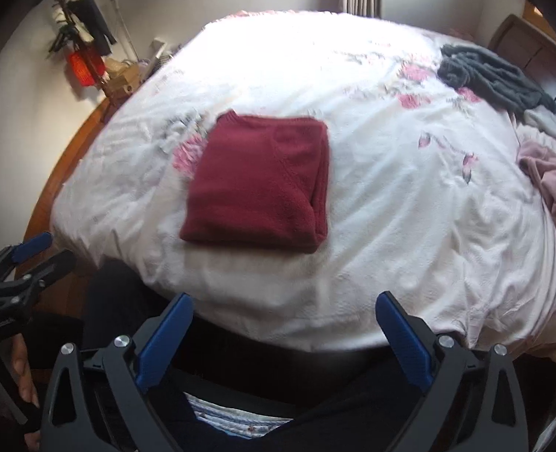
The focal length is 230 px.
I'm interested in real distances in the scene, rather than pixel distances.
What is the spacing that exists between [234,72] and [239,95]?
19.3cm

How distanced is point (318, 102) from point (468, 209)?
17.14 inches

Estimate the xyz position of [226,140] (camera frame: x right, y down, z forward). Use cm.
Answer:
(-10.2, -17.0, 42.0)

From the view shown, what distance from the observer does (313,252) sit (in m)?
0.347

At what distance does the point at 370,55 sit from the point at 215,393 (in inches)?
44.67

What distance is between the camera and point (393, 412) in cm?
17.7

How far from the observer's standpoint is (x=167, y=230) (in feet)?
1.310

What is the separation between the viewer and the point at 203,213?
35.9 cm

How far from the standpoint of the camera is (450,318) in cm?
24.5

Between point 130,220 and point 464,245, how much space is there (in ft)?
2.186

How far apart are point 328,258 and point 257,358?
505 millimetres

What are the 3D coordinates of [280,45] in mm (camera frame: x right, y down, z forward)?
(1, -793, 761)

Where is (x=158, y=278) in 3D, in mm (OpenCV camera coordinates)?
(-229, 97, 382)

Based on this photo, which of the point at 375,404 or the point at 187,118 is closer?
the point at 375,404

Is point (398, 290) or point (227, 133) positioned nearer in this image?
point (398, 290)

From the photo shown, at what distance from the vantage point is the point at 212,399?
1.003 feet

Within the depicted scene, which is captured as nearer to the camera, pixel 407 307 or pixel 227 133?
pixel 407 307

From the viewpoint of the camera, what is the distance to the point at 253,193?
35.7 centimetres

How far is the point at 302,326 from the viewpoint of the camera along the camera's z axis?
31.9 cm

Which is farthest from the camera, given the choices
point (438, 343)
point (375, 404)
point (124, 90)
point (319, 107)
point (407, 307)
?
point (124, 90)

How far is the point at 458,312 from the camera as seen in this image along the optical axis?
0.818 ft

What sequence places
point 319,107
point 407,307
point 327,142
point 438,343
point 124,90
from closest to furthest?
point 438,343 < point 407,307 < point 327,142 < point 319,107 < point 124,90

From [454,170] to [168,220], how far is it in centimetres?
60.5
